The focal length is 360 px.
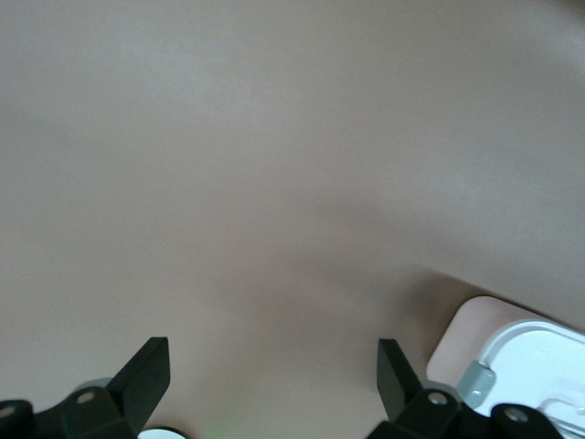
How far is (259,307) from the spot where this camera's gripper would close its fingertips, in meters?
0.462

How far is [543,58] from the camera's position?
52.5 cm

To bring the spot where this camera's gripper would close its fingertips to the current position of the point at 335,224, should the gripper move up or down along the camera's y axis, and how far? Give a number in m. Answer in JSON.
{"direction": "up", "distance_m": 0.061}

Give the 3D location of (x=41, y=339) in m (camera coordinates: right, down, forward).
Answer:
(-0.454, 0.208, 0.628)

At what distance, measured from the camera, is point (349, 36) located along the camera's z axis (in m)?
0.517

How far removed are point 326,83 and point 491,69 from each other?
24.9cm

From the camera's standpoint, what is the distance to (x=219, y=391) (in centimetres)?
65.5

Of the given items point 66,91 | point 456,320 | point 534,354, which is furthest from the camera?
point 456,320

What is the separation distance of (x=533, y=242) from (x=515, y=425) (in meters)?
0.608

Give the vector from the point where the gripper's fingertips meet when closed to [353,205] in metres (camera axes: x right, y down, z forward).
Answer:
(0.104, -0.092, 0.411)

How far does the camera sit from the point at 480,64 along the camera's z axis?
527 millimetres

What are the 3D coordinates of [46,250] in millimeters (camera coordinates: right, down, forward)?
(-418, 45, 589)

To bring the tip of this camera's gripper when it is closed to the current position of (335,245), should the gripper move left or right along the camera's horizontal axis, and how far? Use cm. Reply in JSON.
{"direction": "right", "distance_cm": 7.6}

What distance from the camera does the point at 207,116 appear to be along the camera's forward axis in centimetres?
54.2

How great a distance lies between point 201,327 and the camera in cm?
62.4

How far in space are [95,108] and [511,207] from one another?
26.70 inches

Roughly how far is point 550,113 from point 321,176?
367mm

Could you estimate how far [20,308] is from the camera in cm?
61.3

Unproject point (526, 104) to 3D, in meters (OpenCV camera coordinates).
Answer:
(0.356, -0.183, 0.540)

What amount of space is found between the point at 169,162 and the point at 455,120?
17.76 inches

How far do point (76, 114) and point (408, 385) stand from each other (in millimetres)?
607

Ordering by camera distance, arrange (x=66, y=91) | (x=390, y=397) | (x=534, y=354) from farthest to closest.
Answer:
(x=66, y=91) → (x=534, y=354) → (x=390, y=397)

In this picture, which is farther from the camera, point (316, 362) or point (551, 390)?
point (316, 362)

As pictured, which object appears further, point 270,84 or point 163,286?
point 163,286

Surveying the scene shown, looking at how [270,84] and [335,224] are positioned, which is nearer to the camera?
[270,84]

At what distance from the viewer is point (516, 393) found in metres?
0.479

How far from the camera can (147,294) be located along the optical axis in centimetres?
60.9
